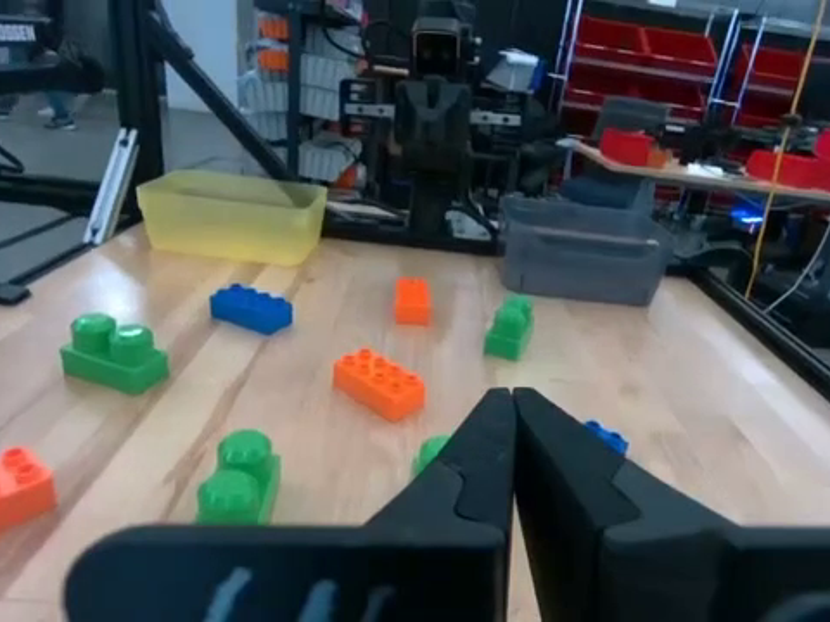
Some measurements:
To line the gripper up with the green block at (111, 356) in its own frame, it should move 0.23 meters left and 0.10 meters down.
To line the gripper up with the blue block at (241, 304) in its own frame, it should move 0.19 meters left and 0.10 meters down.
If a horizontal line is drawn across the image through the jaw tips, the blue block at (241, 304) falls above it.
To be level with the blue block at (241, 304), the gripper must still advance 0.34 meters.
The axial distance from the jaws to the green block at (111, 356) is 0.23 meters.
